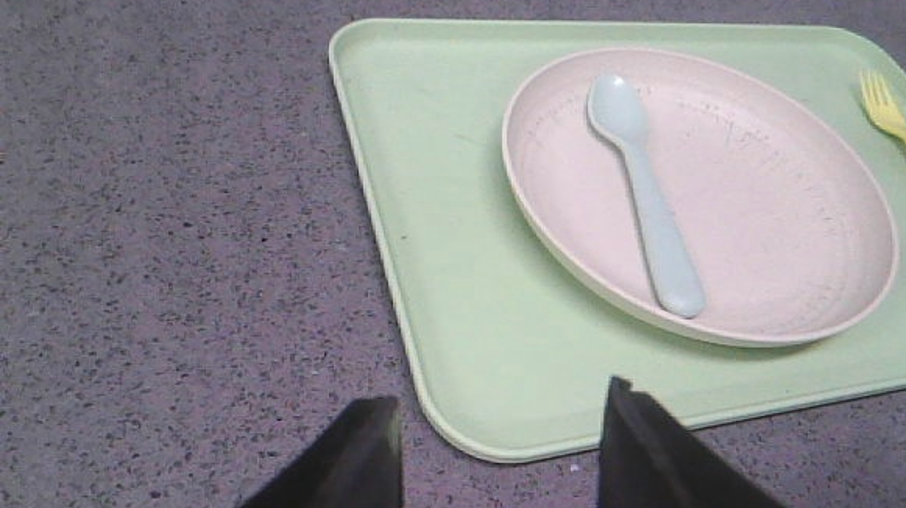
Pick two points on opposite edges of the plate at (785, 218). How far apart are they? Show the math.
Real size ~ 19.4 cm
Opposite edges: (505, 111), (890, 286)
Apparent size = sqrt((890 - 505)**2 + (286 - 111)**2) = 423 px
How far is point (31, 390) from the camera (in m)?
0.27
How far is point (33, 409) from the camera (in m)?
0.26
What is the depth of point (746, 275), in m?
0.37
